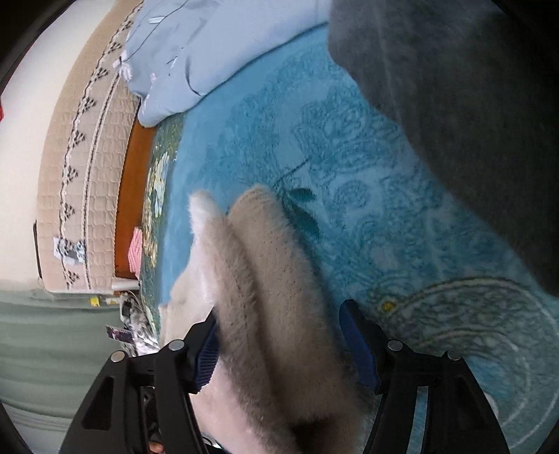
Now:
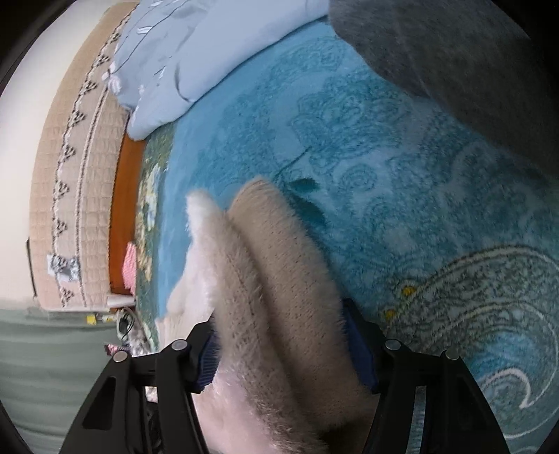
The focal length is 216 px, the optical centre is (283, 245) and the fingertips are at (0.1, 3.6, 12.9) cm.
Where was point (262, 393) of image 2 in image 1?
[244, 384]
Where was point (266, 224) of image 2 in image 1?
[260, 233]
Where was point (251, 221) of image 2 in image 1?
[247, 229]
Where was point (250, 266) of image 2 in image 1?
[247, 273]
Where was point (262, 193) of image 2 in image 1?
[259, 203]
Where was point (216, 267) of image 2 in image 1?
[217, 270]
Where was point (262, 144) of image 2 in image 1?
[267, 148]
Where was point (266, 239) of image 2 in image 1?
[258, 247]
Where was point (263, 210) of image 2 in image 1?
[258, 219]
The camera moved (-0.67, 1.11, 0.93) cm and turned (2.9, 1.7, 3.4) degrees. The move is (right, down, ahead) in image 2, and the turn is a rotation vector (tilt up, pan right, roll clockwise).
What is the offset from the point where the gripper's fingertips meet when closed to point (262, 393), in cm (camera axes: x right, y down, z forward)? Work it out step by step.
Match in image 1: (244, 384)
Lens distortion: too large to triangulate
Depth ~ 8.0 cm
Right of the camera ~ -0.9 cm
Down from the camera ~ 6.6 cm
Offset = (right, down, depth) - fingertips = (-0.9, 6.6, 8.0) - (0.1, 3.6, 12.9) = (-1.0, 3.0, -4.9) cm
Is that point where the fingertips would close? no
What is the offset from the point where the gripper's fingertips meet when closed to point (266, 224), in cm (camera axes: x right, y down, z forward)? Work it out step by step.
Match in image 1: (260, 233)
Lens distortion: small
Corrected for the turn = (260, 233) rotated by (-2.9, -1.7, -3.4) degrees = (253, 245)
Shift in y = 245 - 224 = 21 px
Pixels from centre = 245 - 245 = 0 px
Depth = (focal length * move down - pixels from centre * move ahead) / shift = (216 * 1.11 - 0 * 0.93) / 21 = (239.76 - 0) / 21 = 239.76 / 21 = 11.4 cm
Right of the camera = (x - centre x) * depth / focal length = (266 - 283) * 11.4 / 216 = -0.9 cm
Down from the camera = (y - centre y) * depth / focal length = (224 - 245) * 11.4 / 216 = -1.1 cm
Offset = (right, down, depth) - fingertips = (-0.9, -1.1, 11.4) - (0.1, 3.6, 12.9) = (-1.0, -4.7, -1.5) cm
Is that point where the fingertips would close? no
